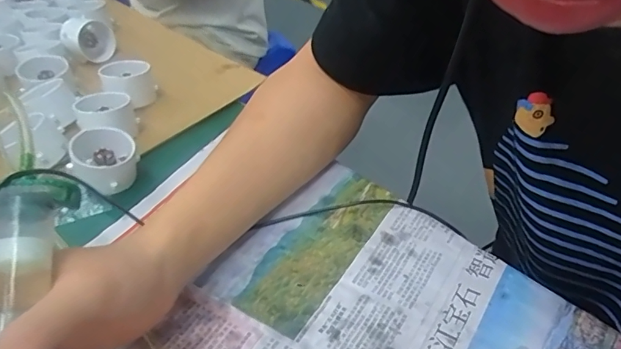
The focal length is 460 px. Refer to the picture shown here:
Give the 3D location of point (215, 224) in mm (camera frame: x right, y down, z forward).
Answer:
(-64, 35, 325)

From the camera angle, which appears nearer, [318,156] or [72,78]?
[318,156]

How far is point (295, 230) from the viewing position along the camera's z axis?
0.365 m

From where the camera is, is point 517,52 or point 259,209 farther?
point 259,209

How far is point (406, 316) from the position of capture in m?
0.293

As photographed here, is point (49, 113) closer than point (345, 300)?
No

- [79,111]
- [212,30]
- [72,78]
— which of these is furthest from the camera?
[212,30]

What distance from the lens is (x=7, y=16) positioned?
0.674 m

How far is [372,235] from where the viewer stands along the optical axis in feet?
1.143

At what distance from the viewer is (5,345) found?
20.1 centimetres

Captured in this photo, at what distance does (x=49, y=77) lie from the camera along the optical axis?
546 millimetres

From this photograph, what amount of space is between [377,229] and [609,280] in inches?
6.47

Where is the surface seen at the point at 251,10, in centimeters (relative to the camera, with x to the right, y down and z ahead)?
(-12.9, -37.1, 109.2)

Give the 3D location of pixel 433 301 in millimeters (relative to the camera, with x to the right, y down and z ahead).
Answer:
(82, 85, 298)

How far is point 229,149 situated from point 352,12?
0.467ft

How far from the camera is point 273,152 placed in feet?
1.181

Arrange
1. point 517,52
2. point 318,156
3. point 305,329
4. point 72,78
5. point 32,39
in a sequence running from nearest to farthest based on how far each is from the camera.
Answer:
point 517,52 → point 305,329 → point 318,156 → point 72,78 → point 32,39

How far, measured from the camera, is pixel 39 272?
0.789 ft

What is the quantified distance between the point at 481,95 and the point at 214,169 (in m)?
0.199

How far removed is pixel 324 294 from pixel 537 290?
0.470 feet

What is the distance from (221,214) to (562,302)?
0.769 ft

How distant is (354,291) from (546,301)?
4.96 inches

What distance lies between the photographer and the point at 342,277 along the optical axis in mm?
324
